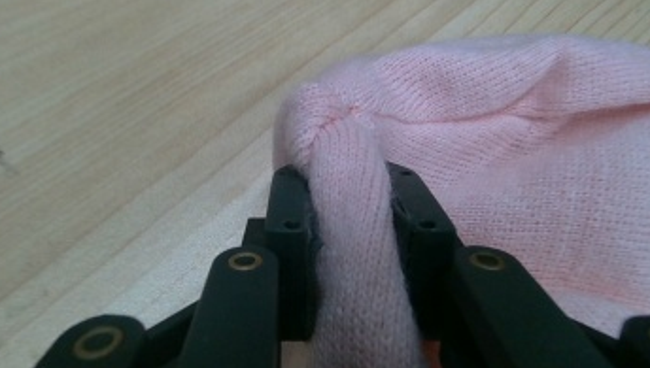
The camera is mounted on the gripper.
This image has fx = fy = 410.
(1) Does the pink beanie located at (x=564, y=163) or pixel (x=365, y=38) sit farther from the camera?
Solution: The more distant is pixel (x=365, y=38).
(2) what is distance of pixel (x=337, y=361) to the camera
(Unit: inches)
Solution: Maybe 3.0 in.
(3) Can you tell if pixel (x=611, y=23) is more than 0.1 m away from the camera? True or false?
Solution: True.
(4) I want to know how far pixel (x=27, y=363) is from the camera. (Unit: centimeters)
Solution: I'd say 11.5 cm.
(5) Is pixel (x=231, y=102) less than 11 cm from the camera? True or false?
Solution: False.
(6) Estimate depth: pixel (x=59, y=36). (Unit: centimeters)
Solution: I'd estimate 14.3 cm.
